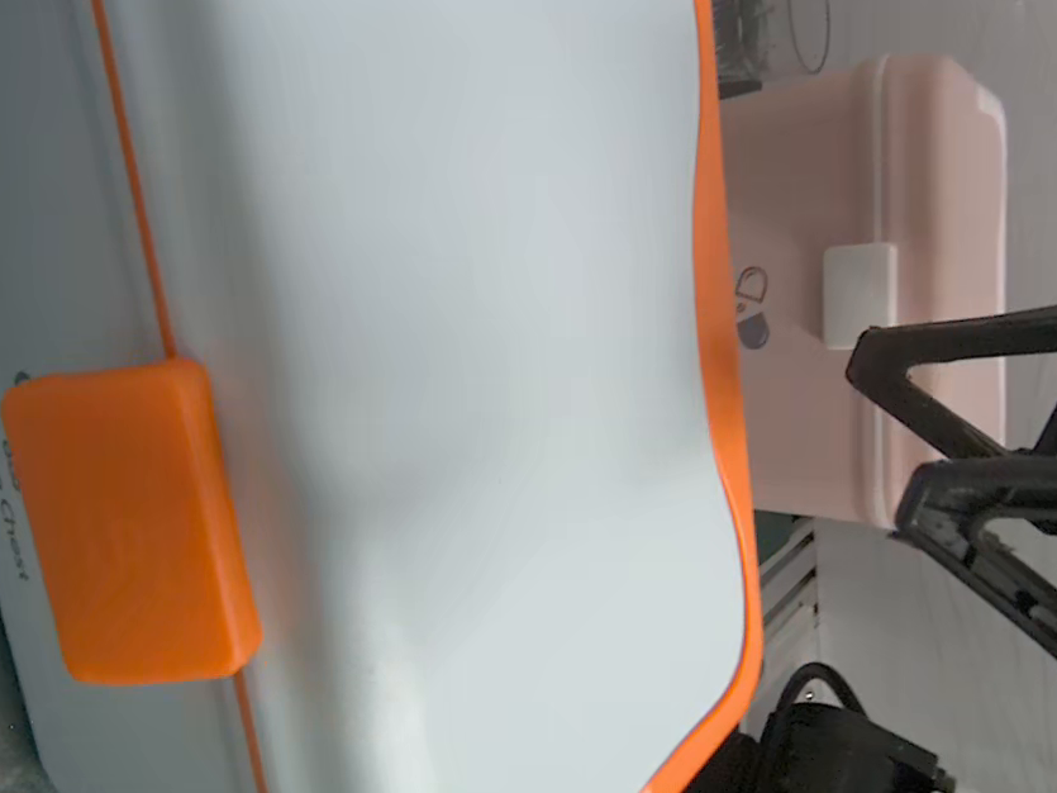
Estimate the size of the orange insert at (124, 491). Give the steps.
Real size ≈ 4.7 cm
Edge pixels: (99, 371), (164, 681)
Apparent size = √((164 - 99)² + (681 - 371)²) = 317 px
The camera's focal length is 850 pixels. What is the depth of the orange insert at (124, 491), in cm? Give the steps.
Distance from the camera = focal length × real size / apparent size = 850 × 4.7 / 317 = 12.6 cm
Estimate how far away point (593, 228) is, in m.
0.169
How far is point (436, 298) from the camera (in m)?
0.139
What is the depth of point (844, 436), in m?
0.414
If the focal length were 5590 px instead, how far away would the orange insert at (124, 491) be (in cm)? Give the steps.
Distance from the camera = focal length × real size / apparent size = 5590 × 4.7 / 317 = 82.9 cm
